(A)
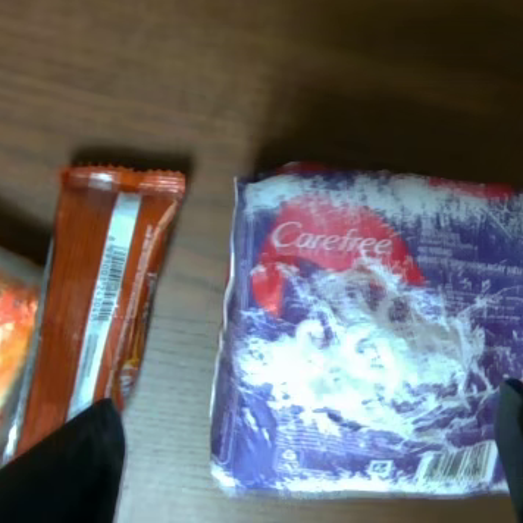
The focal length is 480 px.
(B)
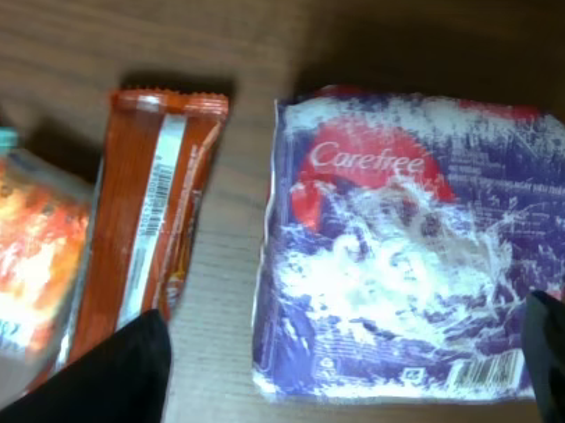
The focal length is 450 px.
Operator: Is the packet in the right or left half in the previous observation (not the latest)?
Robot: right
